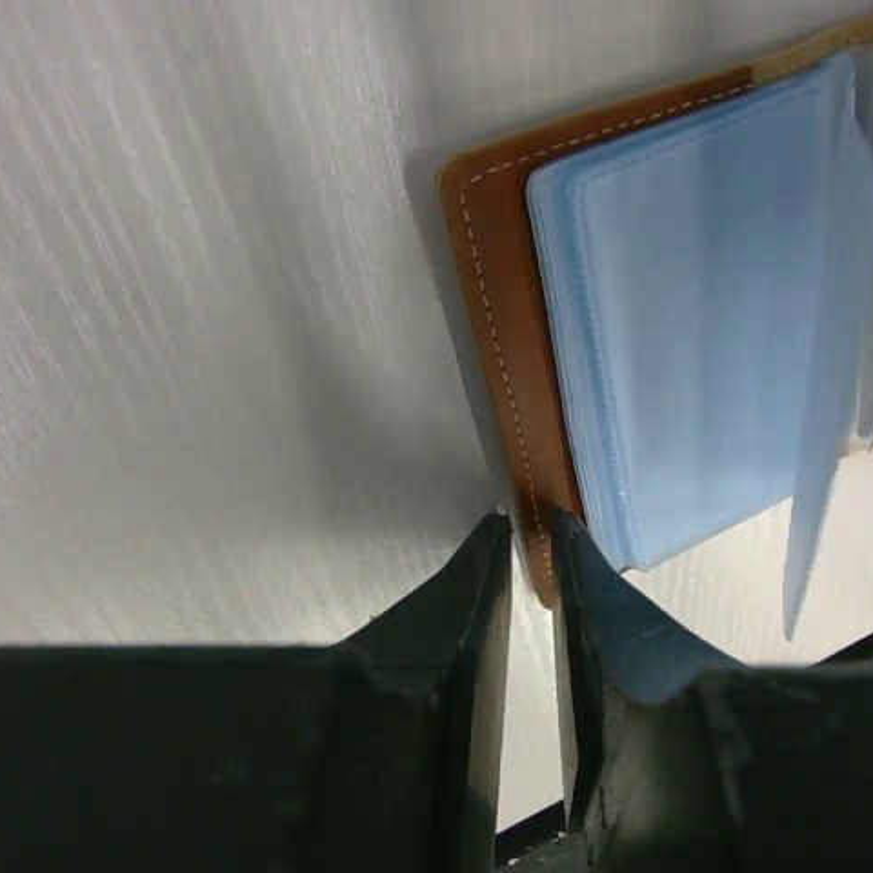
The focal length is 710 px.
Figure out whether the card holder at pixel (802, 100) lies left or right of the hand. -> right
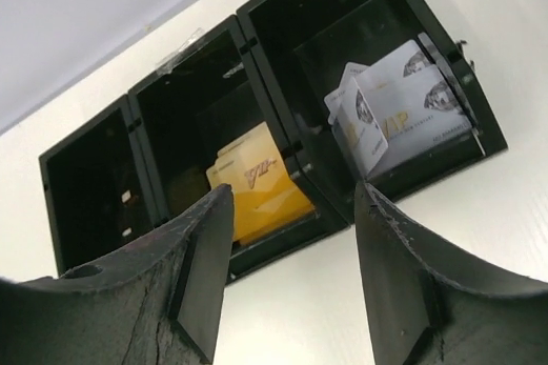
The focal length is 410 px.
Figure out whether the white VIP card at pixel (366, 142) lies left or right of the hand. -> right
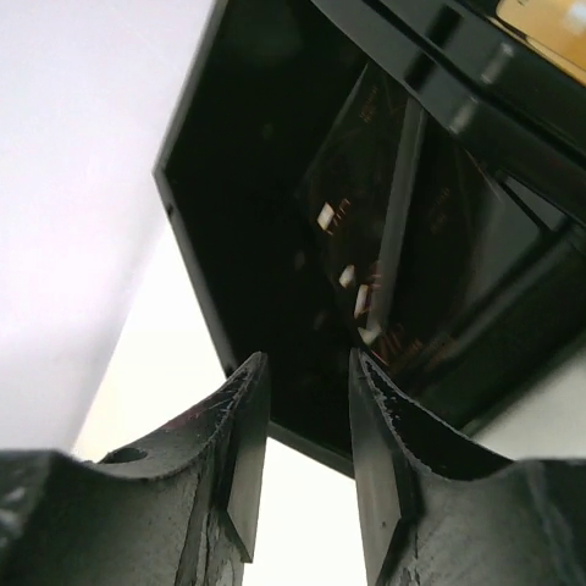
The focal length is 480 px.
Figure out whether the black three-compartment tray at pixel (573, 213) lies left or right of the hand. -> right
